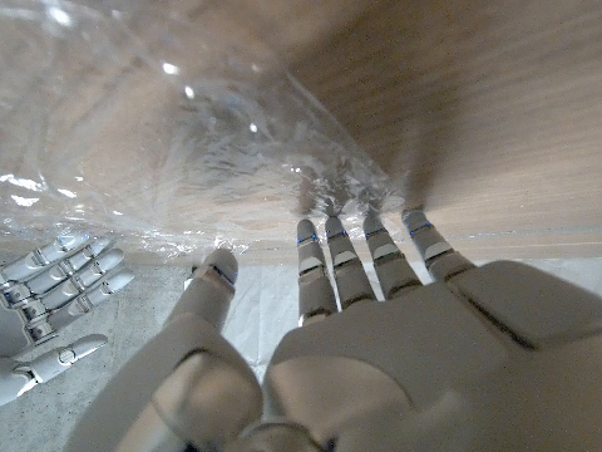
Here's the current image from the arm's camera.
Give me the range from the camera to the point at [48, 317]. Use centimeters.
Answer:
30.3 cm
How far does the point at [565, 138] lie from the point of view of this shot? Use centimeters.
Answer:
8.5 cm
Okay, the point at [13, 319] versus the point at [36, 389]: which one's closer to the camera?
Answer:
the point at [13, 319]
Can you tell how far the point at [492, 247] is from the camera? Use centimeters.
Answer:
29.4 cm
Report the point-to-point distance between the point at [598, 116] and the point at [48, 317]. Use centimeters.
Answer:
43.2 cm
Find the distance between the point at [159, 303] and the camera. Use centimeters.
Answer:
98.2 cm
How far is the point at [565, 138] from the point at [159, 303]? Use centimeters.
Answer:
109.7 cm
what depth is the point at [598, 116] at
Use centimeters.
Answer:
7.3 cm
